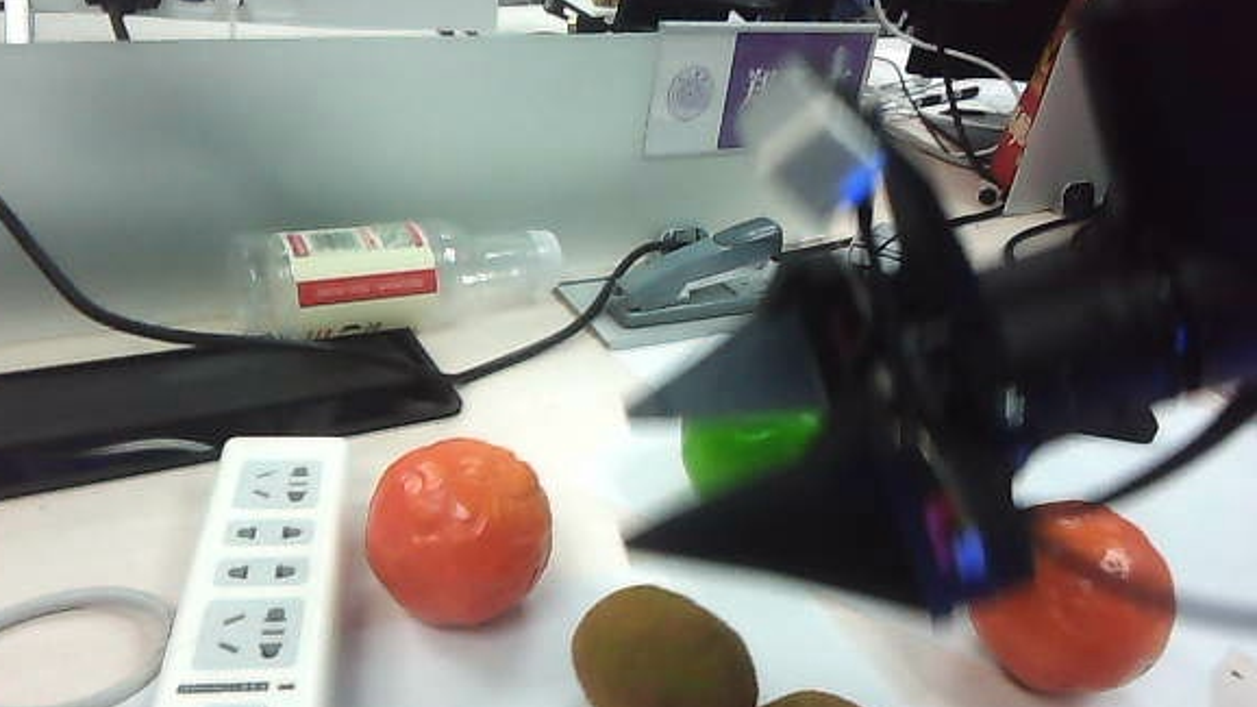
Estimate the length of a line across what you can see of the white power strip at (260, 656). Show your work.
Real size ≈ 5.7 cm
Endpoints: (171, 635), (332, 674)
Apparent size = √((332 − 171)² + (674 − 635)²) = 166 px
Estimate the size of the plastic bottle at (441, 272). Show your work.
Real size ≈ 20.3 cm
Endpoints: (233, 291), (562, 261)
Apparent size = √((562 − 233)² + (291 − 261)²) = 330 px
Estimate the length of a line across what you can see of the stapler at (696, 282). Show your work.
Real size ≈ 5.0 cm
Endpoints: (689, 244), (703, 319)
Apparent size = √((703 − 689)² + (319 − 244)²) = 76 px
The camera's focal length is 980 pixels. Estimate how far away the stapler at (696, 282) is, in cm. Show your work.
Distance from the camera = focal length × real size ÷ apparent size = 980 × 5.0 ÷ 76 = 64.5 cm
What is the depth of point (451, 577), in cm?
36.3
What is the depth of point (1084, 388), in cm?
26.0
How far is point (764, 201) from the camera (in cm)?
74.8
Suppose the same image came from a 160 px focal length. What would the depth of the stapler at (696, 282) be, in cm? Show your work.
Distance from the camera = focal length × real size ÷ apparent size = 160 × 5.0 ÷ 76 = 10.5 cm
